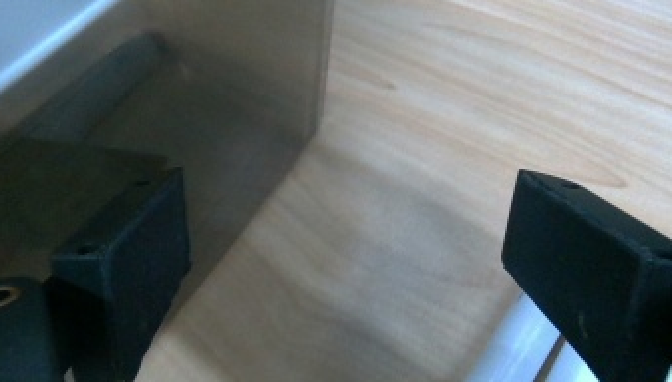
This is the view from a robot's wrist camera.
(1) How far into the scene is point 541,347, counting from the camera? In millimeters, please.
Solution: Approximately 130 millimeters.
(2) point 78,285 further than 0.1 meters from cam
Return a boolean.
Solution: False
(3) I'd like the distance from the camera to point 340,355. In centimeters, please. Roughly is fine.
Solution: Roughly 14 centimeters.
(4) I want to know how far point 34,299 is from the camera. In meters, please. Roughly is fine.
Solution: The camera is 0.06 meters from point 34,299.
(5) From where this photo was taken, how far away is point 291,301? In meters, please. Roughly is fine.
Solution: Depth: 0.15 meters.
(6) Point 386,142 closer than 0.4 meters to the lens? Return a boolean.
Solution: True
